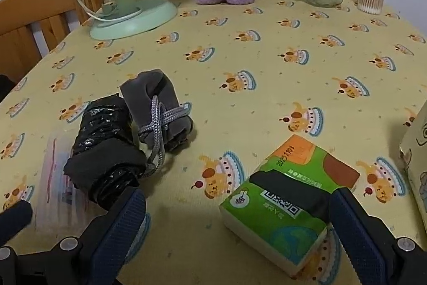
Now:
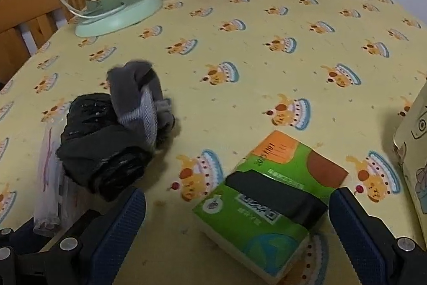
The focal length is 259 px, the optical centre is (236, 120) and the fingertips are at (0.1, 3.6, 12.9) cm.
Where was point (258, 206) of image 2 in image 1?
[281, 202]
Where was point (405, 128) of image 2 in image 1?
[411, 136]
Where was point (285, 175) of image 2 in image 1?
[304, 175]
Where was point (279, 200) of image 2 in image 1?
[300, 196]
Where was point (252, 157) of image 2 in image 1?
[273, 158]
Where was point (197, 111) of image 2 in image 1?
[217, 115]
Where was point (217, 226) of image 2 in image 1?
[244, 220]
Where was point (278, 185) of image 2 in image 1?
[298, 183]
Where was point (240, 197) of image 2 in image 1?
[265, 193]
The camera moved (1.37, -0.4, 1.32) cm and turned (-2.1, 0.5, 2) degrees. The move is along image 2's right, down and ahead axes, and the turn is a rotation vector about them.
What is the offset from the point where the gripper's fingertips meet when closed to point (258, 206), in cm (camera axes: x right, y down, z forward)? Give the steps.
Same point in image 1: (281, 202)
Lens distortion: small
Without the rotation = (281, 202) rotated by (2.1, -0.5, -2) degrees = (281, 190)
Shift in x = 281 - 258 = 23 px
Pixels from centre = 281 - 236 = 45 px
Depth = (focal length · move right - pixels from centre · move ahead) / shift = (259 · 1.37 - 45 · 1.32) / 23 = (354.83 - 59.4) / 23 = 295.43 / 23 = 12.8 cm
Right of the camera ≈ 1.1 cm
Down from the camera ≈ 4.5 cm
Offset = (right, down, depth) - fingertips = (1.1, 4.5, 12.8) - (0.1, 3.6, 12.9) = (1.0, 0.9, -0.1) cm
Between the fingers? yes
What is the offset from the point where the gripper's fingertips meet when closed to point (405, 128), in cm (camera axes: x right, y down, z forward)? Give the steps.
Same point in image 1: (411, 136)
Lens distortion: too large to triangulate
Estimated depth ≈ 14.0 cm
Right of the camera ≈ 10.8 cm
Down from the camera ≈ 0.5 cm
Offset = (right, down, depth) - fingertips = (10.8, 0.5, 14.0) - (0.1, 3.6, 12.9) = (10.7, -3.1, 1.1) cm
Between the fingers? no
